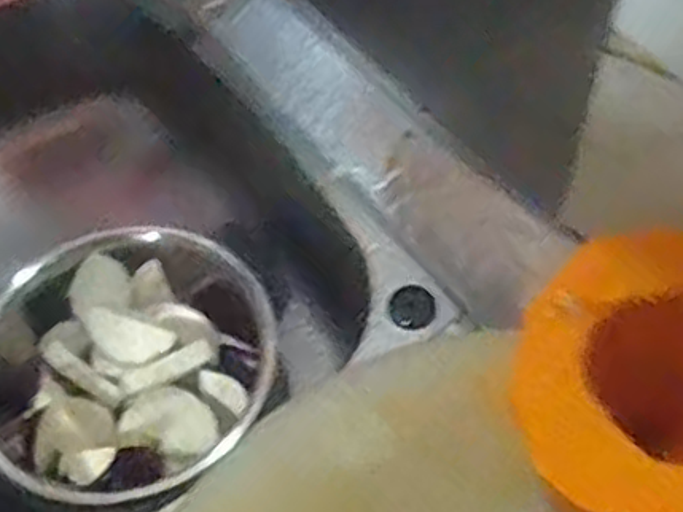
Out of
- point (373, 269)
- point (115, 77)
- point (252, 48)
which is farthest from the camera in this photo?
point (115, 77)

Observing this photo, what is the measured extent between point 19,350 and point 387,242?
1.148ft

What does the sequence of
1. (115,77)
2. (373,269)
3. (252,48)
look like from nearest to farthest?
(373,269) < (252,48) < (115,77)

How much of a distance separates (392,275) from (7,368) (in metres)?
0.363

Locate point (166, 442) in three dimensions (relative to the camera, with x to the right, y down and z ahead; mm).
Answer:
(-140, 150, 765)

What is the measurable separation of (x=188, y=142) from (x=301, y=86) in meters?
0.241

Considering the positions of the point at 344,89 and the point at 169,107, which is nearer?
the point at 344,89

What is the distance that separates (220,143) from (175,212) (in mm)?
91

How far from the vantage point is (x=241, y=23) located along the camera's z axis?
875 millimetres

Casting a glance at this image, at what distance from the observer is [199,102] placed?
3.326ft

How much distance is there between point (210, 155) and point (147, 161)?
0.071 m

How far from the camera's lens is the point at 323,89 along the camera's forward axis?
0.817m

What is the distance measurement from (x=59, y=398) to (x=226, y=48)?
13.78 inches

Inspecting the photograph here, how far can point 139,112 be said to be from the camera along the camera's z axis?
1.025m

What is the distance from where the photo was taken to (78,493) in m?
0.753

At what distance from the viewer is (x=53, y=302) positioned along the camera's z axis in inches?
33.79

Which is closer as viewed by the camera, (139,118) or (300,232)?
(300,232)

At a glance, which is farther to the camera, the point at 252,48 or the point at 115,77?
the point at 115,77

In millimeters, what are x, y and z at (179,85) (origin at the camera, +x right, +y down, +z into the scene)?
(-173, -183, 1013)

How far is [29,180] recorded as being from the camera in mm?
1033

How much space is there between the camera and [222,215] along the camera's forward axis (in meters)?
1.025

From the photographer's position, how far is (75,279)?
0.862 meters

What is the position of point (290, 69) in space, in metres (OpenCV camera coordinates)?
(-0.045, -0.167, 0.836)
